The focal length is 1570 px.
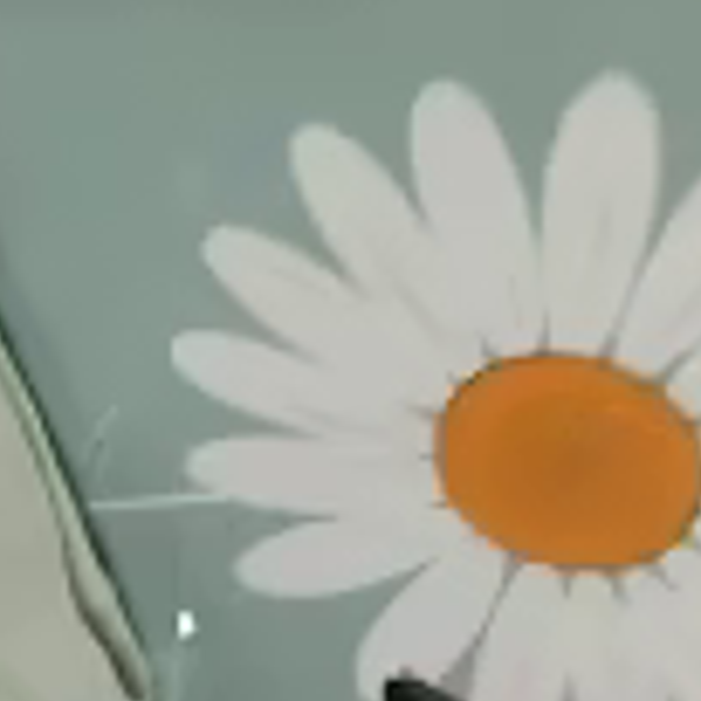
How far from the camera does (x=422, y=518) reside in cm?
25.1

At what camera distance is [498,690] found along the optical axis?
265 millimetres

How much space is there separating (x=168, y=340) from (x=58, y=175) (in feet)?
0.102

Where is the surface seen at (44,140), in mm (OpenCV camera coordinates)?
(-46, -32, 235)

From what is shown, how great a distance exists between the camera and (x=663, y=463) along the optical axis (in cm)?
23.4

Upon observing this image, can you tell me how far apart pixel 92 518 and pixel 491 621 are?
70mm

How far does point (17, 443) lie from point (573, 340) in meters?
0.098

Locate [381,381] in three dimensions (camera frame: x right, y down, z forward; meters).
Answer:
(0.005, 0.005, 0.240)

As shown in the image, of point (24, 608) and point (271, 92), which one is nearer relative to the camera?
point (271, 92)

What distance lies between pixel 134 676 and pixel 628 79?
0.143 meters

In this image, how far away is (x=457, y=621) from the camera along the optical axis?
0.259 meters

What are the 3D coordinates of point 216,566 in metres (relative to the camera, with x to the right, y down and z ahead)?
(-0.023, 0.037, 0.269)

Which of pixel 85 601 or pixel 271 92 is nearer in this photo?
pixel 271 92

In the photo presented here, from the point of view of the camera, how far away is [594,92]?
212 mm

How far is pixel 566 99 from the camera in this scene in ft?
0.698

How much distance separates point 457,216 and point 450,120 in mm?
14

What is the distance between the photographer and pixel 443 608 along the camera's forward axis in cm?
25.9

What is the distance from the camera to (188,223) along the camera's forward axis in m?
0.236

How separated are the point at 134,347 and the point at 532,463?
0.064 metres

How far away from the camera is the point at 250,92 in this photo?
22.3 cm

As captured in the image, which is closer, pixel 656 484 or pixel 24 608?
pixel 656 484
